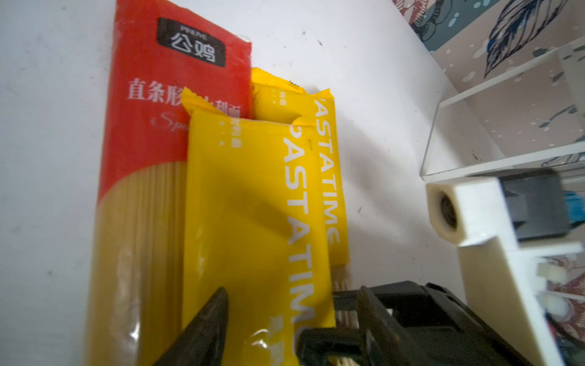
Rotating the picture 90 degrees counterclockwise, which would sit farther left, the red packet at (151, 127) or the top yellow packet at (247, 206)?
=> the red packet
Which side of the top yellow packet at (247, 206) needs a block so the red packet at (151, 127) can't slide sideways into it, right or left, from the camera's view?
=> left
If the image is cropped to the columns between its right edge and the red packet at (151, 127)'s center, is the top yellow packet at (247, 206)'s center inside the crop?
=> yes
